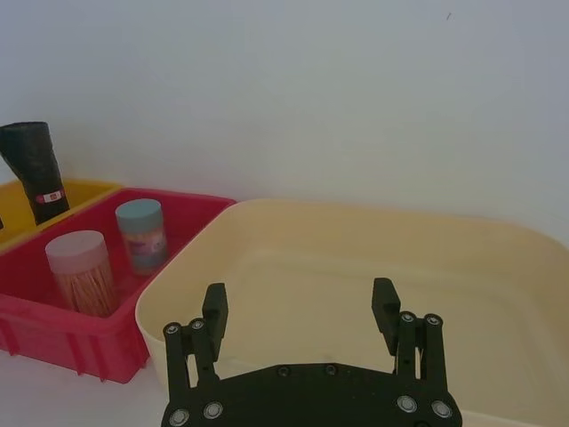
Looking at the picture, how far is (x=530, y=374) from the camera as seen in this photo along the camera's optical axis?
280 millimetres

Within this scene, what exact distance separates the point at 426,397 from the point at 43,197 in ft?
1.599

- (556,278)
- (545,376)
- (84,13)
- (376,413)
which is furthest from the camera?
(84,13)

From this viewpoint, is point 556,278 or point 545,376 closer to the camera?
point 545,376

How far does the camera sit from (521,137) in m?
0.339

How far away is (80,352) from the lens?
269 mm

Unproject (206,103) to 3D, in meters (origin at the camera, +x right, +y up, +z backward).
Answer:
(-0.091, 0.132, -0.418)

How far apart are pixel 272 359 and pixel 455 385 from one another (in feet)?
0.482

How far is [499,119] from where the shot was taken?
0.339 meters

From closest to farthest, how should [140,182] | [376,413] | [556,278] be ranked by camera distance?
[376,413], [556,278], [140,182]

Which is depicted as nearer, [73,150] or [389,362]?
[389,362]

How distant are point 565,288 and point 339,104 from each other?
281 mm

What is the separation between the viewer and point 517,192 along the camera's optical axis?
362 mm

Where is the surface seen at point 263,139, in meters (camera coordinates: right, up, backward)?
(-0.023, 0.089, -0.418)

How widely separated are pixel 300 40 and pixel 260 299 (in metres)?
0.273

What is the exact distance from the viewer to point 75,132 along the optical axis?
0.496 m

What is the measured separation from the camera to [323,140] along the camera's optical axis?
1.306ft

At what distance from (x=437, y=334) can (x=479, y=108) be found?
282 millimetres

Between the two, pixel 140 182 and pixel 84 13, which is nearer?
pixel 84 13

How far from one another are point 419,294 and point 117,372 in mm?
292

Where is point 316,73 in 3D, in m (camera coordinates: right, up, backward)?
(0.036, 0.148, -0.368)

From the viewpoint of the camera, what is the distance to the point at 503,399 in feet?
0.857

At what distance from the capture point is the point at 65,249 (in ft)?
1.031
